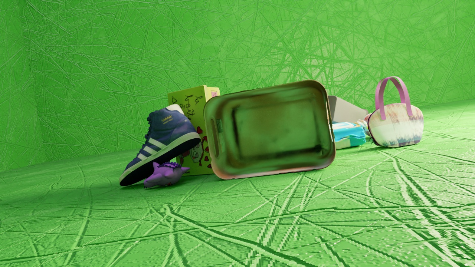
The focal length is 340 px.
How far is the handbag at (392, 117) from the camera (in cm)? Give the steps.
Opposite edges: (394, 76), (394, 147)
Physical span ≈ 17.5 cm
Span in the image = 147 - 76 = 71 px
Distance = focal length × physical span / span in the image = 340 × 17.5 / 71 = 83.8 cm
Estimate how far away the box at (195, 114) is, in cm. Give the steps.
Opposite edges: (194, 87), (194, 175)
Physical span ≈ 22.9 cm
Span in the image = 175 - 87 = 88 px
Distance = focal length × physical span / span in the image = 340 × 22.9 / 88 = 88.5 cm
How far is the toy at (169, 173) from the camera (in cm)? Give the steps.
Opposite edges: (144, 187), (189, 168)
Physical span ≈ 10.9 cm
Span in the image = √((189 - 144)² + (187 - 168)²) = 49 px
Distance = focal length × physical span / span in the image = 340 × 10.9 / 49 = 75.6 cm
